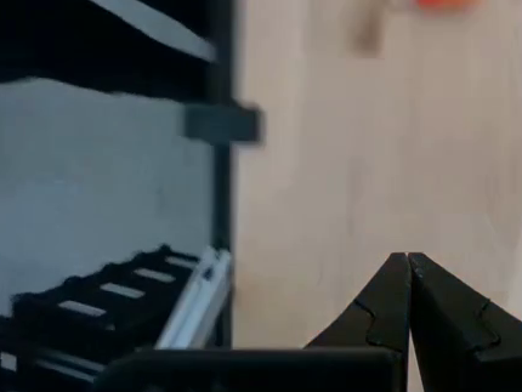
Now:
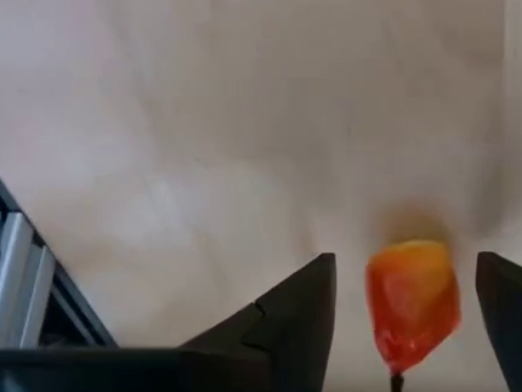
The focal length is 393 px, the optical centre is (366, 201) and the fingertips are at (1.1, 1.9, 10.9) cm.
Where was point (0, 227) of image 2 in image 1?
[216, 259]
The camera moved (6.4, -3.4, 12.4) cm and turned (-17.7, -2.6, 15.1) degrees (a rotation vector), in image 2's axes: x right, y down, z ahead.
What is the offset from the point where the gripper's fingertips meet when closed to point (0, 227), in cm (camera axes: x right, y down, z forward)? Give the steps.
Match in image 1: (216, 259)
Lens distortion: small
With the camera's turn undone = (216, 259) rotated by (17.7, 2.6, -15.1) degrees = (242, 172)
Shift in x = 242 - 0 = 242 px
Pixels from centre = 242 - 366 = -124 px
Depth = (focal length · move right - pixels from centre · move ahead) / shift = (393 · 6.4 - (-124) · 12.4) / 242 = (2515.2 - (-1537.6)) / 242 = 4052.8 / 242 = 16.7 cm
Right of the camera ≈ -15.8 cm
Down from the camera ≈ 1.1 cm
From the fingertips = (right, down, depth) - fingertips = (-15.8, 1.1, 16.7) - (1.1, 1.9, 10.9) = (-16.9, -0.8, 5.8) cm
Is that point where the fingertips would close? no
